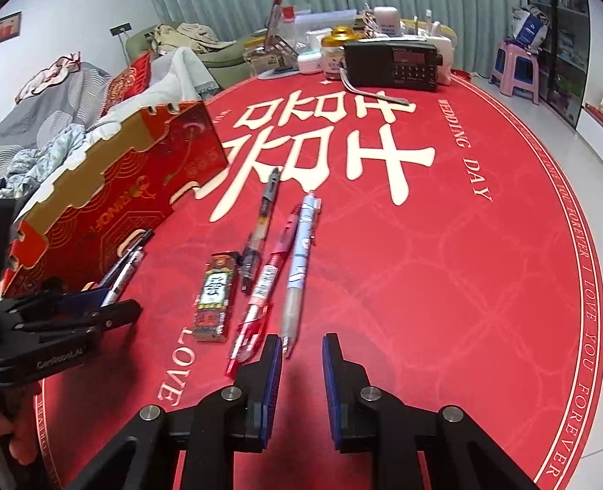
Query: Estimate depth: point (427, 78). [mm]
Result: 349
Query: how far away is point (100, 224) from the camera in this shot
[mm]
Result: 204
Query: At what distance from the camera does point (128, 125) appear (mm)?
Result: 365
Query: Who's farther from the camera here, point (220, 420) or point (156, 350)?
Result: point (156, 350)
Query: point (137, 300) or point (291, 137) nearer to camera
Result: point (137, 300)
Query: distance point (156, 350) and point (220, 420)
[mm]
Result: 137
